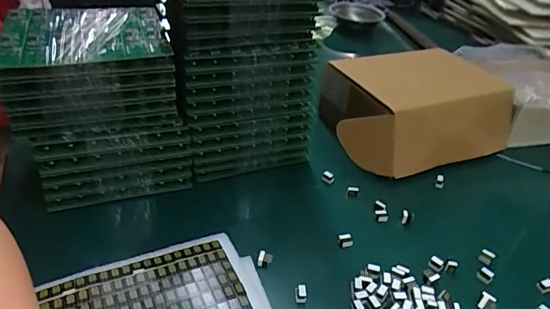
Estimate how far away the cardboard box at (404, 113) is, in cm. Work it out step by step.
Edges: (321, 116), (514, 92)
True size ≈ 27.8 cm
Size in the image = √((514 − 321)² + (116 − 92)²) = 194 px
Focal length ≈ 420 px
Distance = focal length × true size / size in the image = 420 × 27.8 / 194 = 60.2 cm
